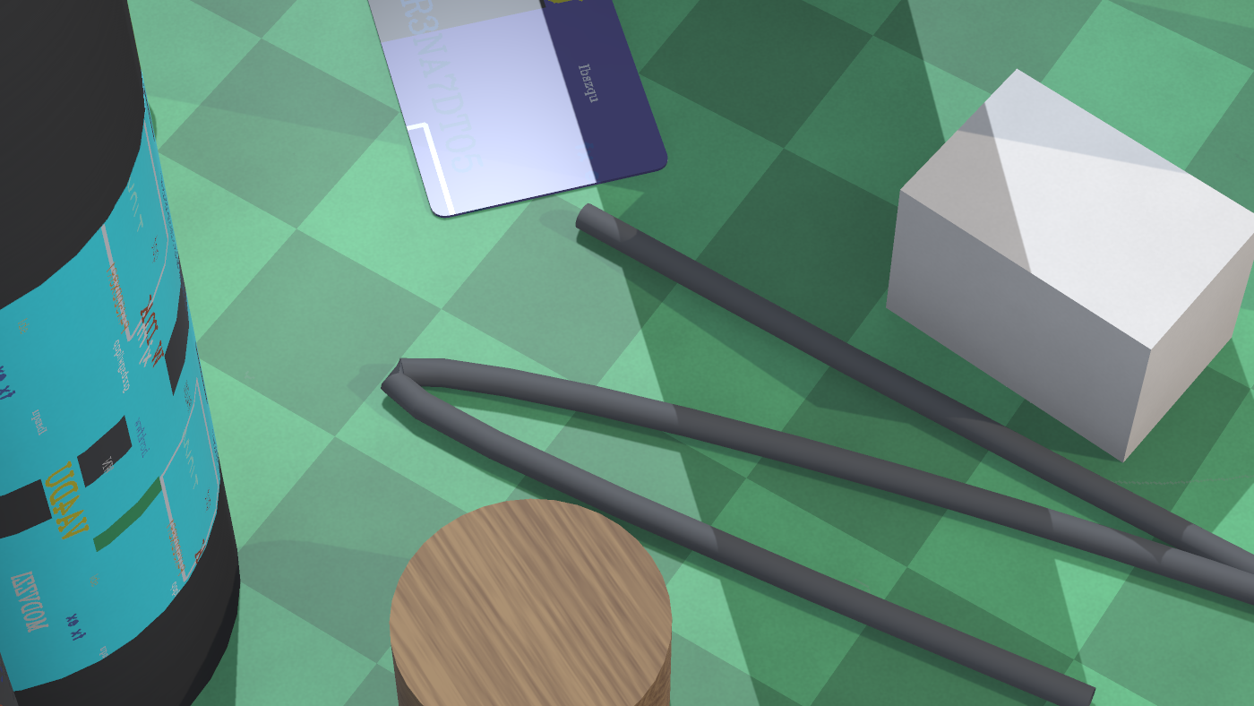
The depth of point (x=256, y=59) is 72 cm.
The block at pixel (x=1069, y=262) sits 64 cm from the camera.
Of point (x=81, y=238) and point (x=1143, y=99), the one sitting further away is point (x=1143, y=99).
